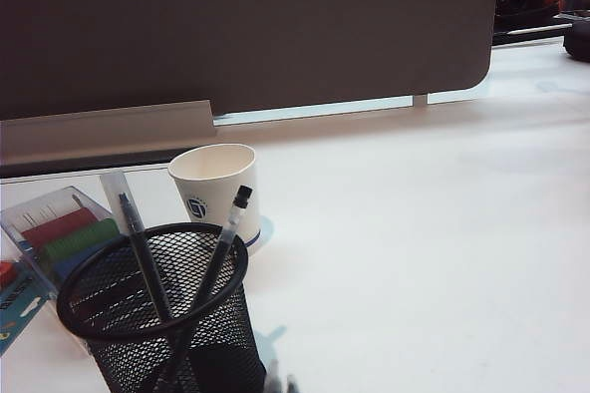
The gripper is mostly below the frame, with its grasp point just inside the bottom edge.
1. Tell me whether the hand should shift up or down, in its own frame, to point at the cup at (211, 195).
down
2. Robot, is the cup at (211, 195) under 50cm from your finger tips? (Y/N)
Y
